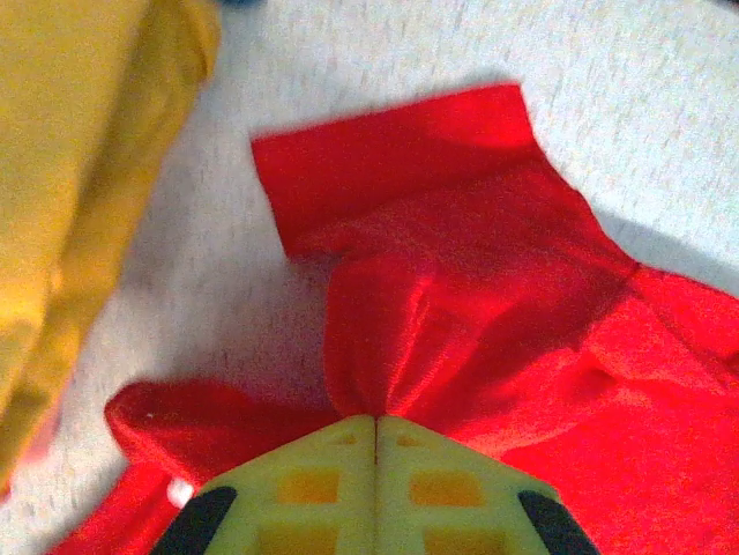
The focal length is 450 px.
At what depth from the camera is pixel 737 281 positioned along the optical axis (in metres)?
0.325

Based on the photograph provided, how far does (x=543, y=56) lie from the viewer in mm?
290

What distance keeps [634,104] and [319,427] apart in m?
0.298

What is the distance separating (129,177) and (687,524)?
1.252 ft

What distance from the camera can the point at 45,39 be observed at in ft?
0.389

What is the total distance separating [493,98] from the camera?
0.276 meters

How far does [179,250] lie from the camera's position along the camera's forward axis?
22.5 cm

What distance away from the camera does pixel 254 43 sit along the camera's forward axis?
240 millimetres

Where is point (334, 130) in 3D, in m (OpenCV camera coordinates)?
(-0.019, -0.081, 0.249)

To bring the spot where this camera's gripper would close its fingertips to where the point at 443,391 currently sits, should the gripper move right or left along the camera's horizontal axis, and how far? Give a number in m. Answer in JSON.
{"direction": "right", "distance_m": 0.036}

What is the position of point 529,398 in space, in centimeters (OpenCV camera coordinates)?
(8.4, 6.4, 23.6)

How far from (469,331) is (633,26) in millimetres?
255

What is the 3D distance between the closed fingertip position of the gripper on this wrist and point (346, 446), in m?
0.018

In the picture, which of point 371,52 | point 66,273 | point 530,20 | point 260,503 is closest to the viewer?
point 260,503

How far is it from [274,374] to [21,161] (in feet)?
0.484

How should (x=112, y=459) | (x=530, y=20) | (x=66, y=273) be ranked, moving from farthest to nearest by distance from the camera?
1. (x=530, y=20)
2. (x=112, y=459)
3. (x=66, y=273)

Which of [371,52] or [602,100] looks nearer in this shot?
[371,52]

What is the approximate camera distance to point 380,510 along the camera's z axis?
6.0 centimetres

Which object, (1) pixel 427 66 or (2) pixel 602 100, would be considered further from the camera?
(2) pixel 602 100

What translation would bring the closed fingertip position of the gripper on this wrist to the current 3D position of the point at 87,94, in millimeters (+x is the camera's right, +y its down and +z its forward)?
(-79, -84, 29)

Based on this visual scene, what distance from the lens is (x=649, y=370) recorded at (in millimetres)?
269

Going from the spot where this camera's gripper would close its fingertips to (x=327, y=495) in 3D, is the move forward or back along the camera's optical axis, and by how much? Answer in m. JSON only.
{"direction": "back", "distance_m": 0.024}

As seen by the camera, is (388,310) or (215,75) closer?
(388,310)

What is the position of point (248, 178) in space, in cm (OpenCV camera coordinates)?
(-6.3, -5.2, 23.6)

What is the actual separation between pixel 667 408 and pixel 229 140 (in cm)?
32.0

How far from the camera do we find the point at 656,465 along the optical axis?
0.958 feet

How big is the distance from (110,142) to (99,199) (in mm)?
20
